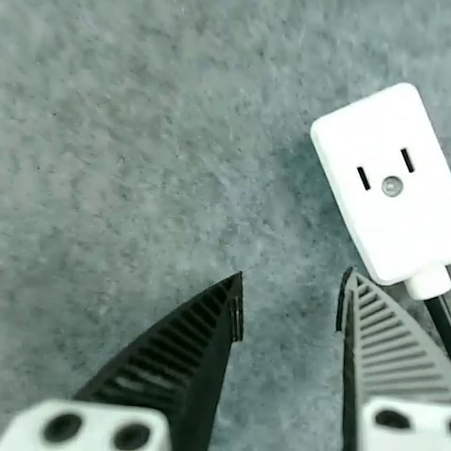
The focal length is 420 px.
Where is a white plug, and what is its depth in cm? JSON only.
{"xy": [385, 164], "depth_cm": 11.0}
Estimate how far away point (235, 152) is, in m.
0.14
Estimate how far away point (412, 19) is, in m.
0.12
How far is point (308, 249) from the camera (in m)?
0.14
